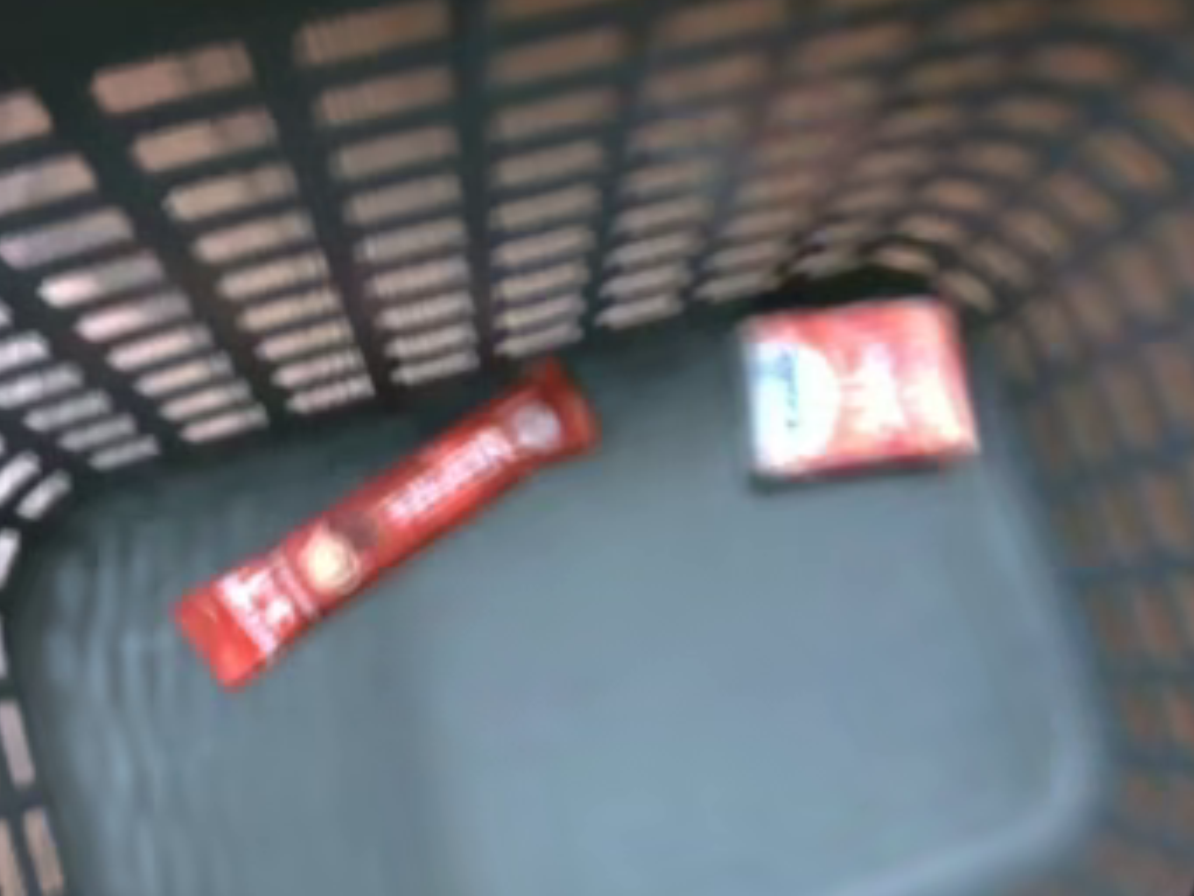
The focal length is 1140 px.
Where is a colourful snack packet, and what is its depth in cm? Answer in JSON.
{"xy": [288, 589], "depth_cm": 38.3}
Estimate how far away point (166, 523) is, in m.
0.391
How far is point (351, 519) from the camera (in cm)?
38.3
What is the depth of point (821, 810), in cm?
39.6
